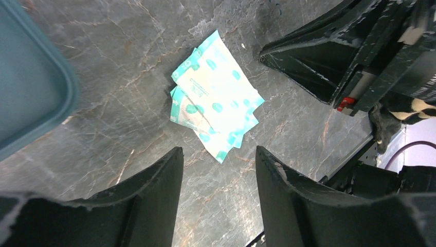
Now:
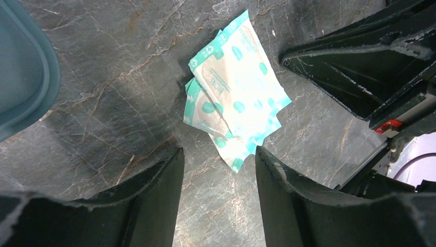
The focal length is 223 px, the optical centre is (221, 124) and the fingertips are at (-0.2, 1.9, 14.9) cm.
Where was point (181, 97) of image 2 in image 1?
[168, 102]
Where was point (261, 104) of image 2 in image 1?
[237, 104]
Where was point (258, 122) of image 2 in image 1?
[236, 119]
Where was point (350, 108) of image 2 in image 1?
[316, 94]
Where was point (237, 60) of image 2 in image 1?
[212, 70]
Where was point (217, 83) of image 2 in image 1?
[196, 89]
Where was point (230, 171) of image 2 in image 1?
[216, 162]
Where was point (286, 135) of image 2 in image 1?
[265, 130]
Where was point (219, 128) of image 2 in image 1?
[202, 126]
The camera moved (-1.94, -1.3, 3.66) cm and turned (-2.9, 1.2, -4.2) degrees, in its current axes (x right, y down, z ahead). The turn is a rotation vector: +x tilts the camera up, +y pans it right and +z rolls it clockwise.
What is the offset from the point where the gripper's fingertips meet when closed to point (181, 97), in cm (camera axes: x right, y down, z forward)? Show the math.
Same point in image 1: (168, 102)
Lens distortion: small
Without the rotation = (168, 102) rotated by (2.9, -1.2, 4.2) degrees = (165, 86)
Shift in x = 165 - 181 = -16 px
Pixels from centre = 165 - 221 = -56 px
Depth = (focal length * move right - pixels from centre * move ahead) / shift = (223 * (-1.94) - (-56) * 3.66) / (-16) = (-432.62 - (-204.96)) / (-16) = -227.66 / (-16) = 14.2 cm
Right of the camera = (x - centre x) * depth / focal length = (181 - 221) * 14.2 / 223 = -2.5 cm
Down from the camera = (y - centre y) * depth / focal length = (97 - 124) * 14.2 / 223 = -1.7 cm
Offset = (right, down, depth) - fingertips = (-2.5, -1.7, 14.2) - (-0.2, 1.9, 14.9) = (-2.3, -3.6, -0.7) cm
Would the fingertips close on that exact spot? no
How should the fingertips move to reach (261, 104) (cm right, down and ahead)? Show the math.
Same point in image 1: (237, 104)
Lens distortion: small
Without the rotation = (237, 104) rotated by (2.9, -1.2, 4.2) degrees = (234, 94)
Shift in x = 234 - 261 = -27 px
Pixels from centre = 234 - 221 = 13 px
Depth = (focal length * move right - pixels from centre * move ahead) / shift = (223 * (-1.94) - 13 * 3.66) / (-27) = (-432.62 - 47.58) / (-27) = -480.2 / (-27) = 17.8 cm
Right of the camera = (x - centre x) * depth / focal length = (261 - 221) * 17.8 / 223 = 3.2 cm
Down from the camera = (y - centre y) * depth / focal length = (104 - 124) * 17.8 / 223 = -1.6 cm
Offset = (right, down, depth) - fingertips = (3.2, -1.6, 17.8) - (-0.2, 1.9, 14.9) = (3.4, -3.5, 2.9) cm
Would the fingertips close on that exact spot? no
